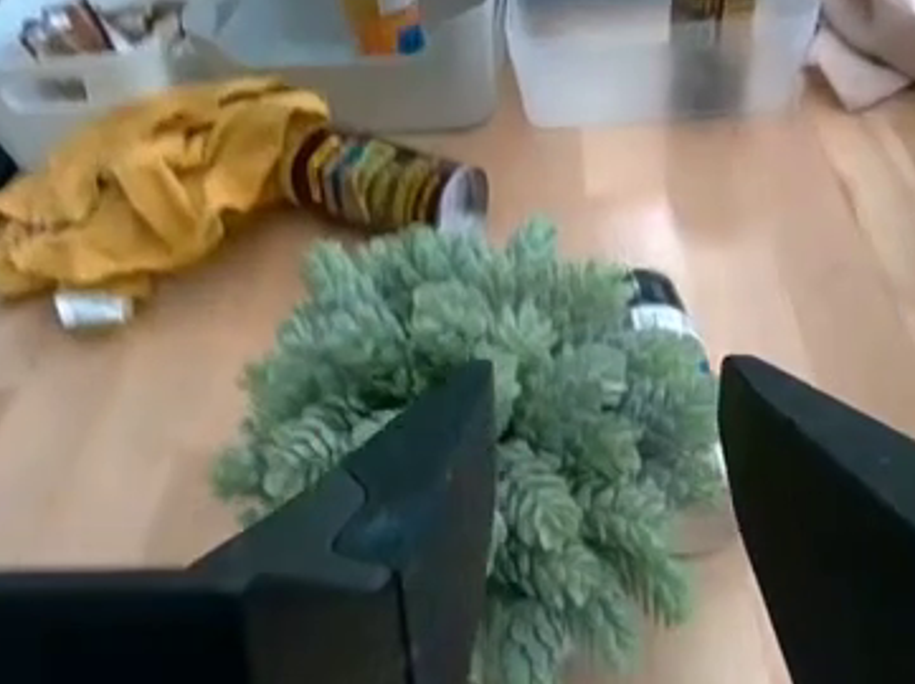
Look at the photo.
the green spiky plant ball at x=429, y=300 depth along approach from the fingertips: 94 millimeters.
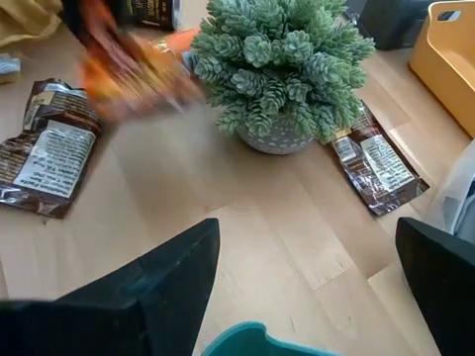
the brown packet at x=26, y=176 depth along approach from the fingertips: 143 millimeters.
